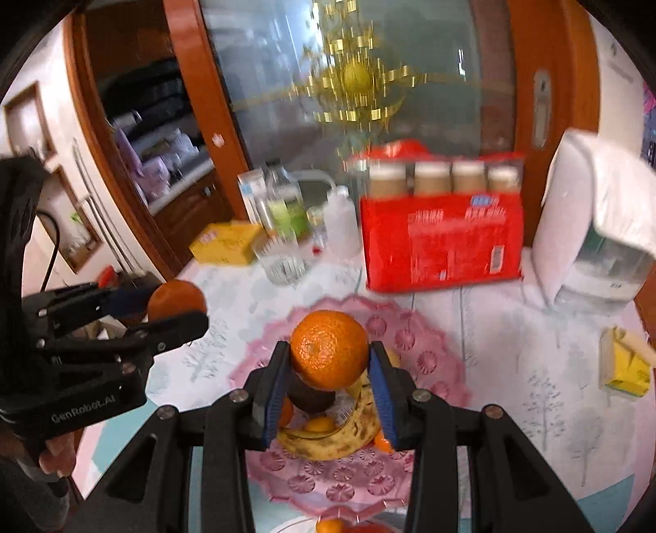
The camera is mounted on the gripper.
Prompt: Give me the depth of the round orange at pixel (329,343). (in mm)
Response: Around 107 mm

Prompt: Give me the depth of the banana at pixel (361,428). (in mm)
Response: Around 217 mm

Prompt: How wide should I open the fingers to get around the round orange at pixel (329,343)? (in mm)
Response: Around 36 mm

